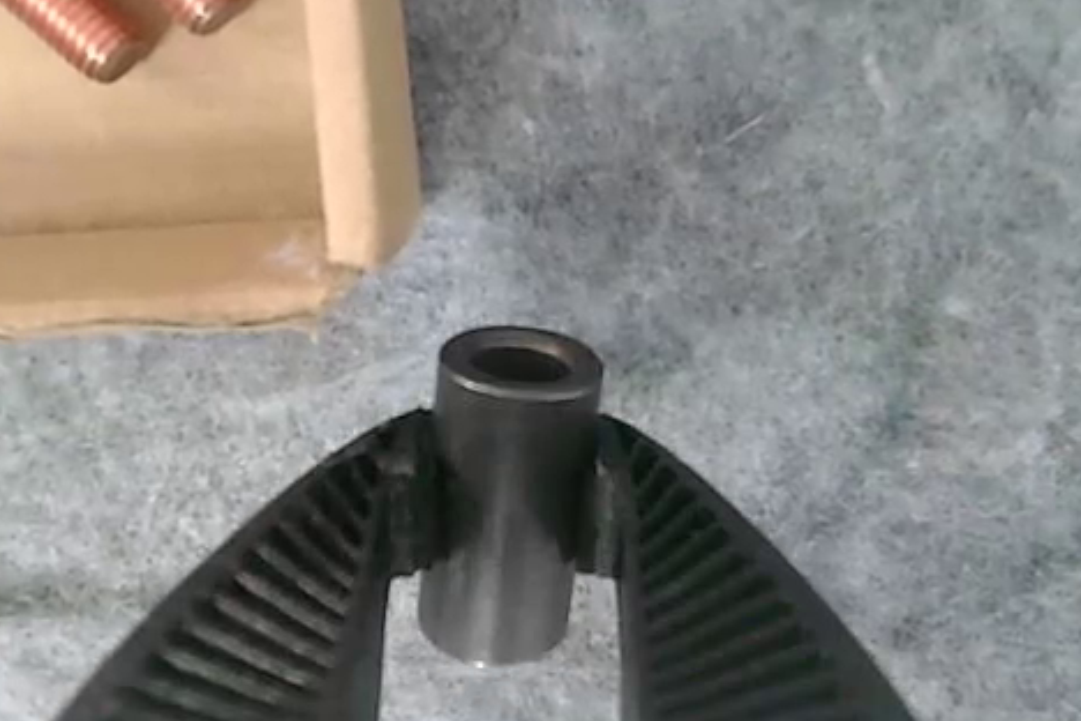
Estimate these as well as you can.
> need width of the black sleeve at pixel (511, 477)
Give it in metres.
0.017 metres
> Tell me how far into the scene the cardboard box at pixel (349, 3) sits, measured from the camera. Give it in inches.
4.3 inches
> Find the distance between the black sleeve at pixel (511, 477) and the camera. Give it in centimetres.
11.6 centimetres
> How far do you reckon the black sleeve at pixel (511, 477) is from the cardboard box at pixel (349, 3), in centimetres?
5.4 centimetres
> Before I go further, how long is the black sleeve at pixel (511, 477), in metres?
0.040 metres
